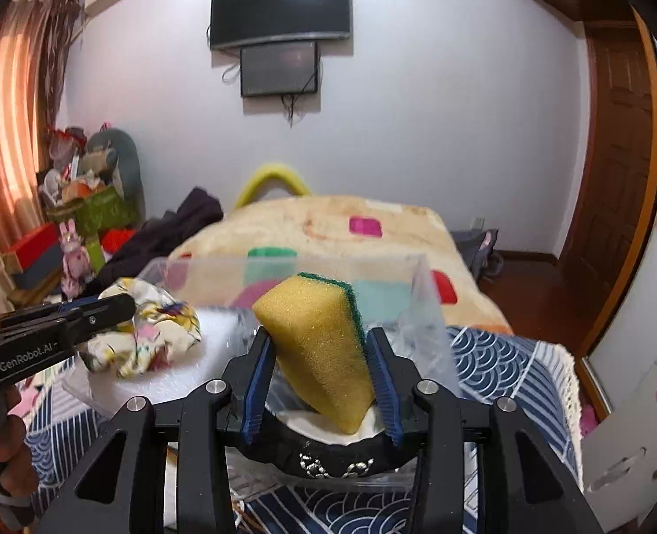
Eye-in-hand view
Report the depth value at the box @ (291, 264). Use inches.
8.7

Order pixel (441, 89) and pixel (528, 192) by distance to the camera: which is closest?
pixel (441, 89)

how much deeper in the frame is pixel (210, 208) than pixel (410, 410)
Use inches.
27.6

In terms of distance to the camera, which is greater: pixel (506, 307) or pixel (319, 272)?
pixel (506, 307)

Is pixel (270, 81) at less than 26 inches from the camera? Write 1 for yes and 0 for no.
0

